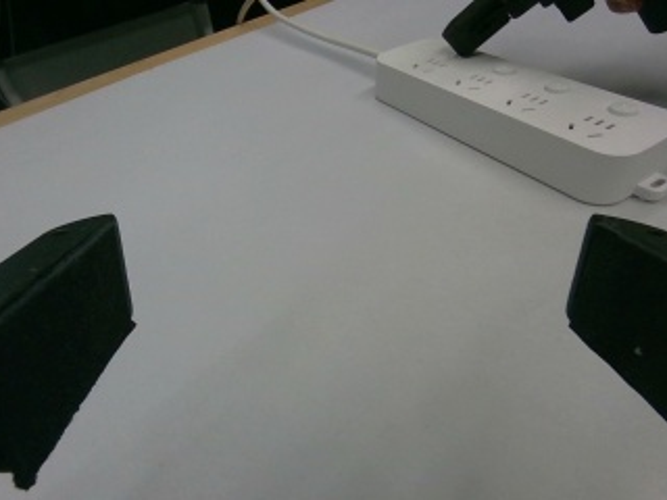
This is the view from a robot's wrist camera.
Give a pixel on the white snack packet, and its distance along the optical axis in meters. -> I'd need a view that shows the white snack packet, and this one doesn't.
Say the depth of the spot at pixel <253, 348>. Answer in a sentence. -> The spot at pixel <253, 348> sits about 0.196 m away.
